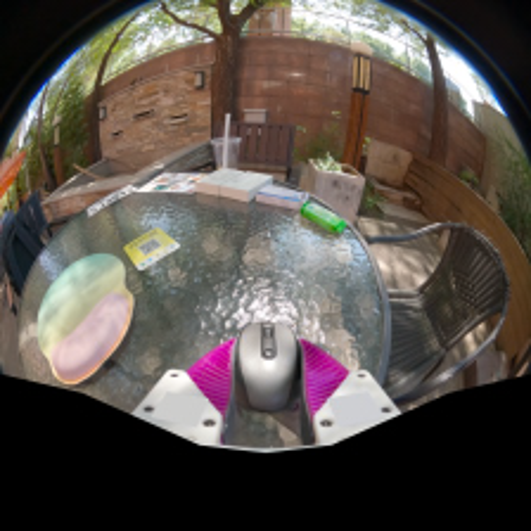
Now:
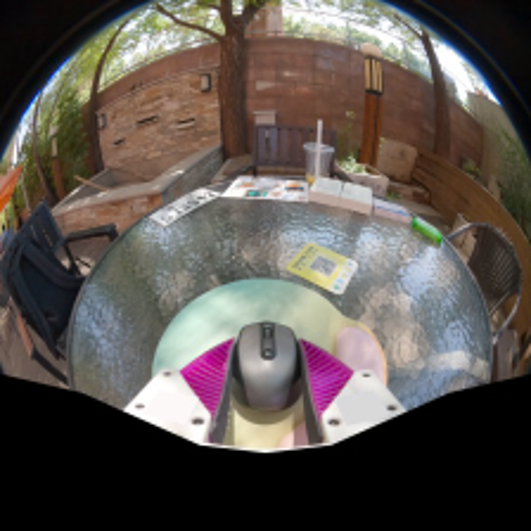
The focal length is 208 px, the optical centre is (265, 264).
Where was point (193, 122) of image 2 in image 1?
[185, 117]
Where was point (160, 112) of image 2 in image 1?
[155, 107]
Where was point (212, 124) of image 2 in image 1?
[203, 120]
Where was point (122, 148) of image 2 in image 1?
[119, 139]
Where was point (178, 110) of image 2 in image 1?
[173, 105]
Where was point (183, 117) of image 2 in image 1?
[177, 112]
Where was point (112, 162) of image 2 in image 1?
[109, 152]
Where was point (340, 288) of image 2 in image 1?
[145, 265]
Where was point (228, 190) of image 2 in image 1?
[145, 186]
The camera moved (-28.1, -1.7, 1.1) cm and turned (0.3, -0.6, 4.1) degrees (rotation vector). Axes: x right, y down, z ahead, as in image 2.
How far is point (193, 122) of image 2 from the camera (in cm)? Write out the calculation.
Match in image 1: (185, 117)
Lens distortion: too large to triangulate
Depth by eye ≈ 245.9 cm
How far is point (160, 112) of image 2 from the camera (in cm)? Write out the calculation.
Match in image 1: (155, 107)
Lens distortion: too large to triangulate
Depth by eye ≈ 227.4 cm
